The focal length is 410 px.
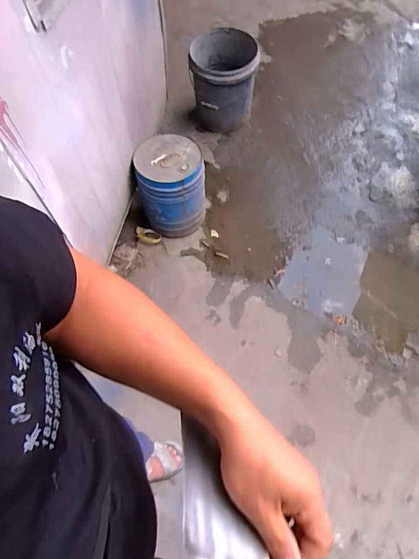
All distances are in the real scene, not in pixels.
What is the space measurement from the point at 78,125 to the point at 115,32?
30.7 centimetres

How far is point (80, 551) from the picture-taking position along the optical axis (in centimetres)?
30.3

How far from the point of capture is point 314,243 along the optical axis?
184.5cm

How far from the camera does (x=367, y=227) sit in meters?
1.862

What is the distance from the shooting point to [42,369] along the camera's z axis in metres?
0.287

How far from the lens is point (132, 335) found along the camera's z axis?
14.79 inches

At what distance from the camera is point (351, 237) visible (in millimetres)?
1847

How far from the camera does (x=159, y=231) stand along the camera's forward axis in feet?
5.985

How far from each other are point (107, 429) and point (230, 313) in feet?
4.277

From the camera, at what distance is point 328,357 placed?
160.8 cm

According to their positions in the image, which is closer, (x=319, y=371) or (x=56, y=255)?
(x=56, y=255)

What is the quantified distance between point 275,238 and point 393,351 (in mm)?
681

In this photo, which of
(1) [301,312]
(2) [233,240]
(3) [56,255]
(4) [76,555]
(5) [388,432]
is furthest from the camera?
(2) [233,240]

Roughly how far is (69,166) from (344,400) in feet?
4.047

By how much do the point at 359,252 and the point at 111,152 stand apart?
1.131 metres

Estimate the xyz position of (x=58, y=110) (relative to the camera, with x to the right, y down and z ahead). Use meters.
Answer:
(-0.373, -0.420, 0.985)

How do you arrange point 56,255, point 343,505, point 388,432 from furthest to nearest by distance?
point 388,432 > point 343,505 > point 56,255

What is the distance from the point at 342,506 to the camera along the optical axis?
130.5 centimetres

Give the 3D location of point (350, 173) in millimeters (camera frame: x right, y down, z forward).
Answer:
(709, -533, 1997)

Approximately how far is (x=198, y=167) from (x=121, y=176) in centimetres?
29.8

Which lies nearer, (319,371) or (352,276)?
(319,371)

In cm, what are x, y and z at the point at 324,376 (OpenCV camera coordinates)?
(43.5, 36.6, 155.9)

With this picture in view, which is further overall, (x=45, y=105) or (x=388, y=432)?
(x=388, y=432)
